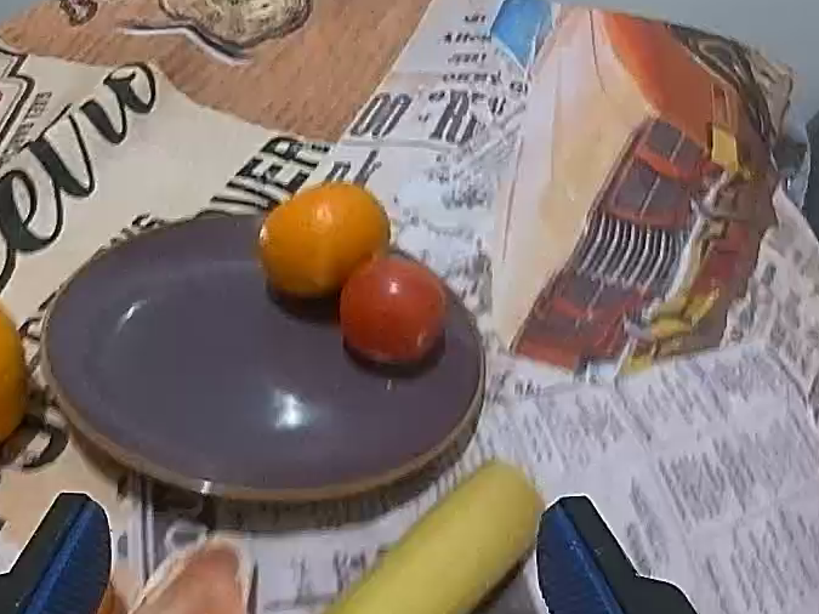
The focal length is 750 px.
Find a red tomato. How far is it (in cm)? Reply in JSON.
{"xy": [391, 301], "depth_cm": 31.9}
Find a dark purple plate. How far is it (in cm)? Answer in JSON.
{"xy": [209, 382], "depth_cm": 32.5}
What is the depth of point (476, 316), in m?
0.367
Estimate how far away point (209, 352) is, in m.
0.340
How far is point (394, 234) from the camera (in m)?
0.420
